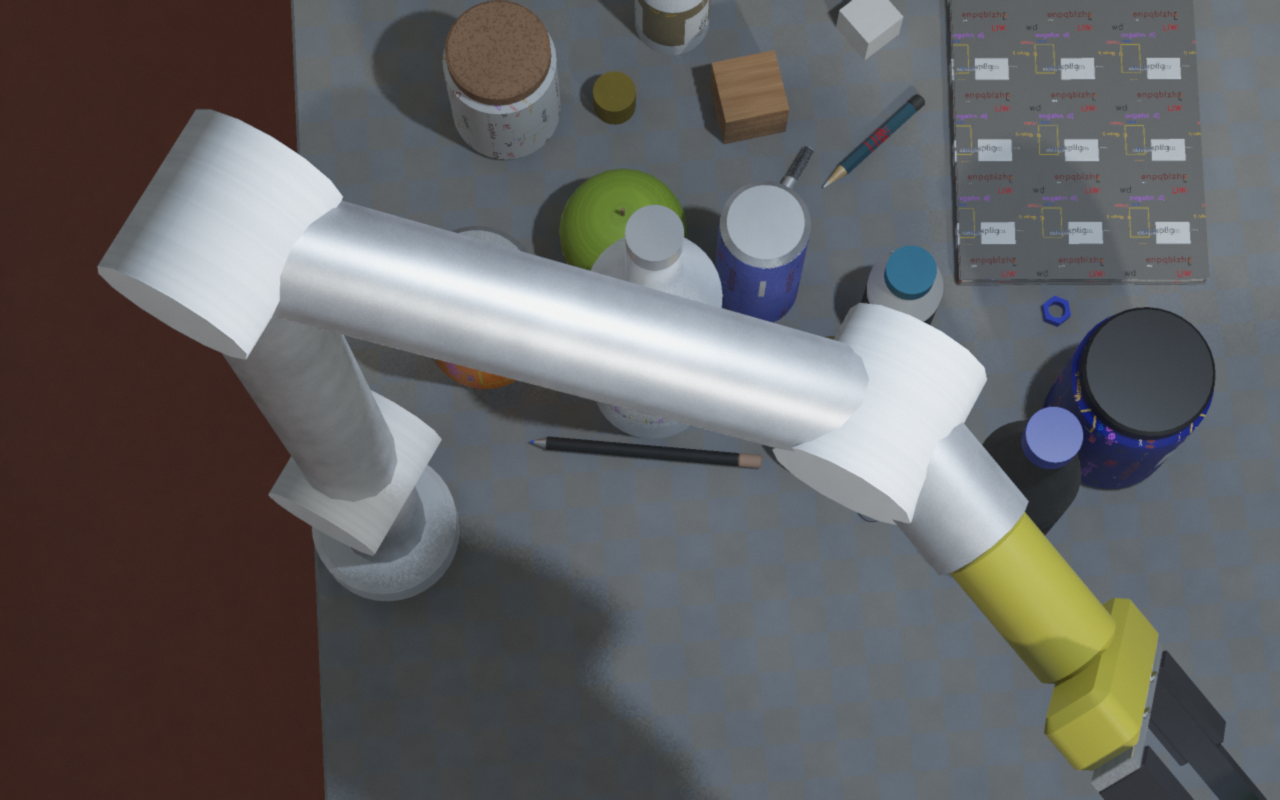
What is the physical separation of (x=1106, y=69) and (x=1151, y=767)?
2.173ft

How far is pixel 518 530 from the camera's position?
5.050ft

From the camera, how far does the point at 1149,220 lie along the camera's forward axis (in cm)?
157.3

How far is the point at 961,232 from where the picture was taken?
5.155 feet

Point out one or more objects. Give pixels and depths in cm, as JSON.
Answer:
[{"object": "block", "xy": [749, 97], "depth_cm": 156.4}, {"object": "nut", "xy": [1059, 303], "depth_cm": 156.8}]

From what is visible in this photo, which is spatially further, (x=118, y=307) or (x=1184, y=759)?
(x=118, y=307)

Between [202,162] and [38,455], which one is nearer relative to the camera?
[202,162]

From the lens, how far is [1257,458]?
5.084ft

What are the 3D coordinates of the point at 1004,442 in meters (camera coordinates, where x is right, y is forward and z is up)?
(0.202, 1.382, -0.024)

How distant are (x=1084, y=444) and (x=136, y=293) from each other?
0.69 meters

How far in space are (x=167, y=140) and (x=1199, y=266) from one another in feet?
4.09

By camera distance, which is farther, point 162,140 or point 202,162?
point 162,140

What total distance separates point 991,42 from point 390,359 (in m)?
0.43

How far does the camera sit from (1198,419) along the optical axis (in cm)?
143.2

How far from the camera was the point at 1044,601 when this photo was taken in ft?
3.52

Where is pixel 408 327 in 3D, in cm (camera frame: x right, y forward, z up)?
(-9.1, 97.9, 2.8)

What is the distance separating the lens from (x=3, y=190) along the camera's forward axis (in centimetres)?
247.6

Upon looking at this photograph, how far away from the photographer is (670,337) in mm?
1015
